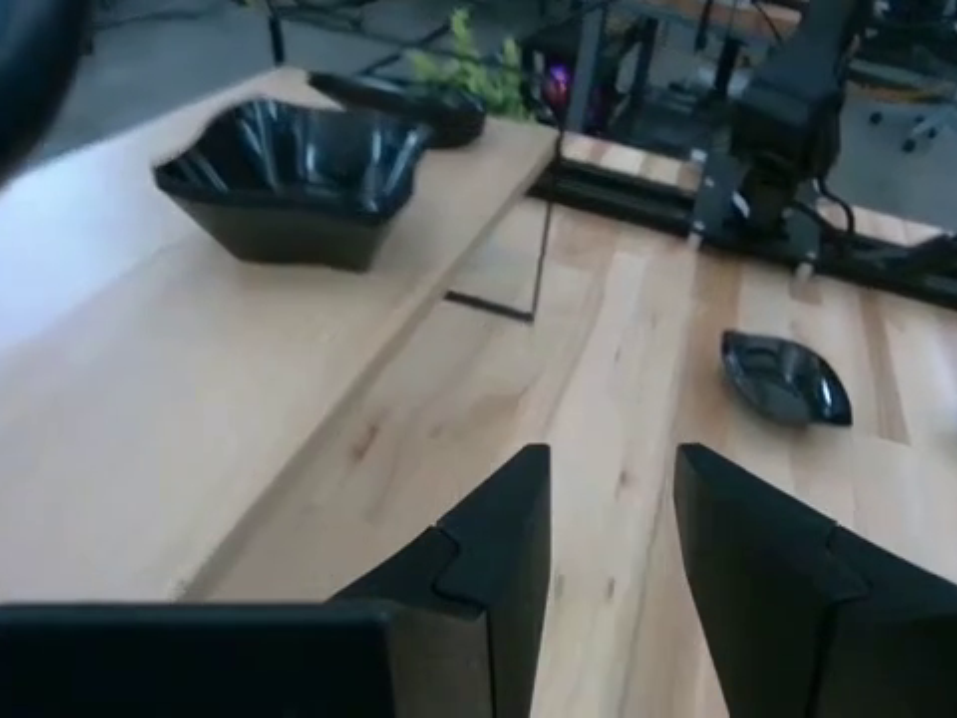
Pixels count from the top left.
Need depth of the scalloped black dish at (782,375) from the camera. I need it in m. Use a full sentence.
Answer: In this image, the depth of the scalloped black dish at (782,375) is roughly 0.456 m.
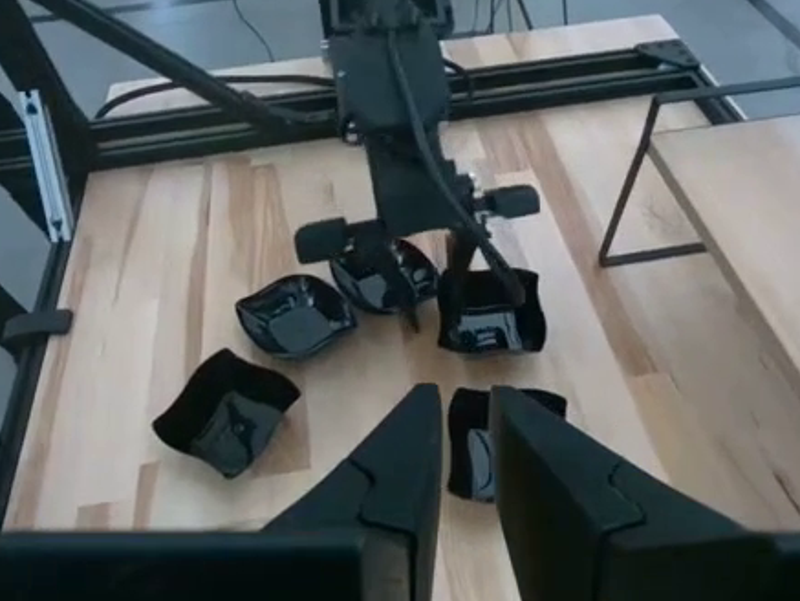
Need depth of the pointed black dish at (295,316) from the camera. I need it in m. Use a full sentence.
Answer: In this image, the depth of the pointed black dish at (295,316) is roughly 0.515 m.
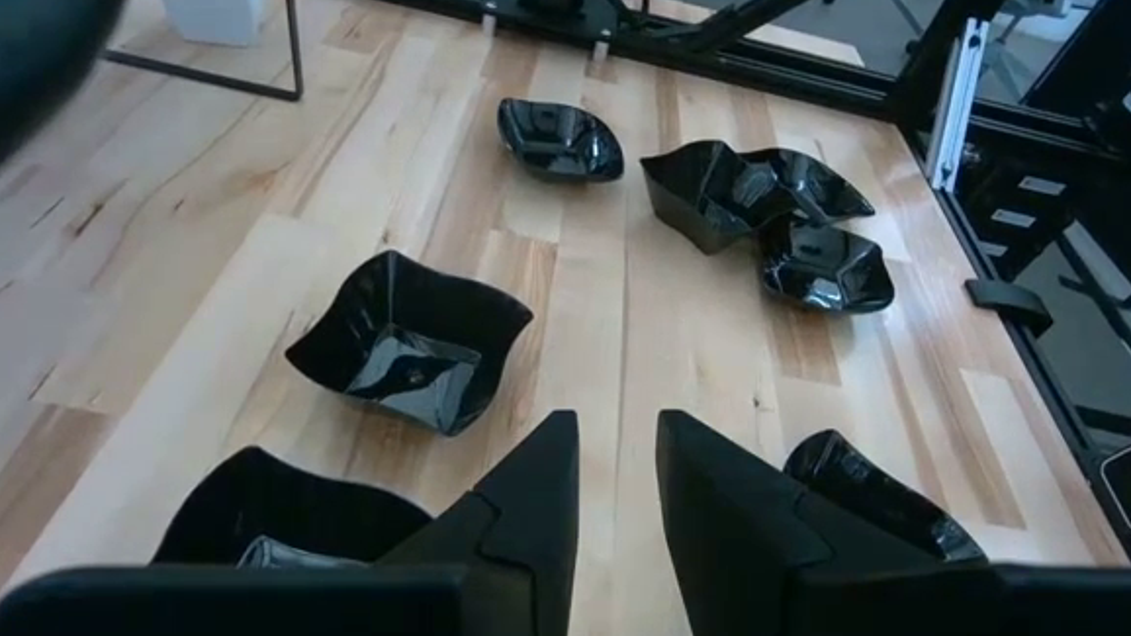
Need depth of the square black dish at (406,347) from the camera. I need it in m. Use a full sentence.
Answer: In this image, the depth of the square black dish at (406,347) is roughly 0.326 m.
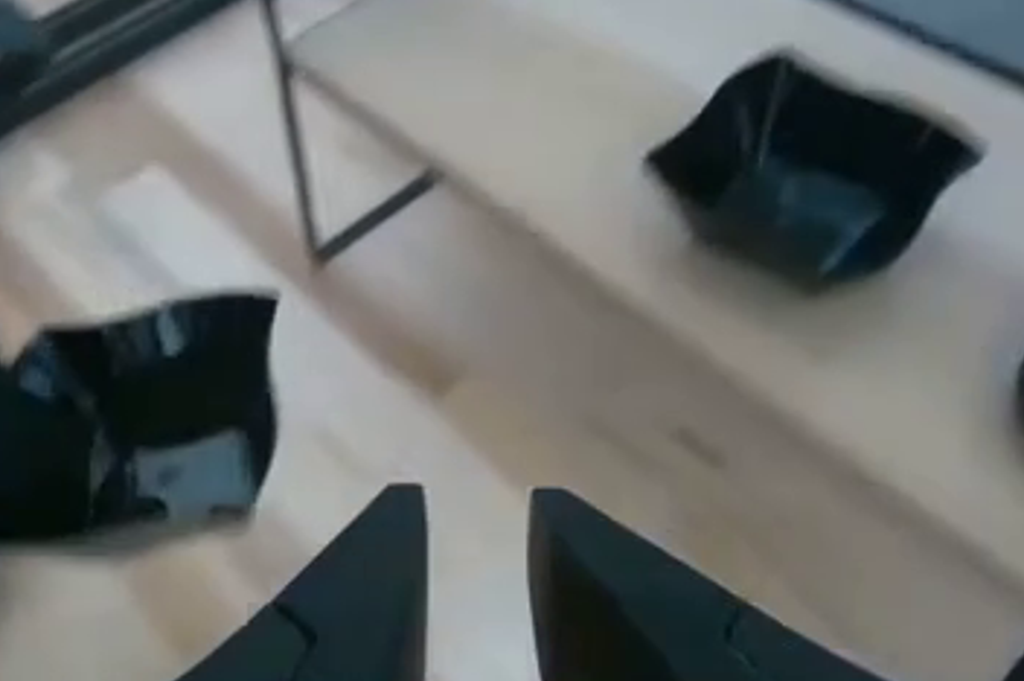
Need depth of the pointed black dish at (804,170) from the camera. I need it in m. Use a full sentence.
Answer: In this image, the depth of the pointed black dish at (804,170) is roughly 0.352 m.
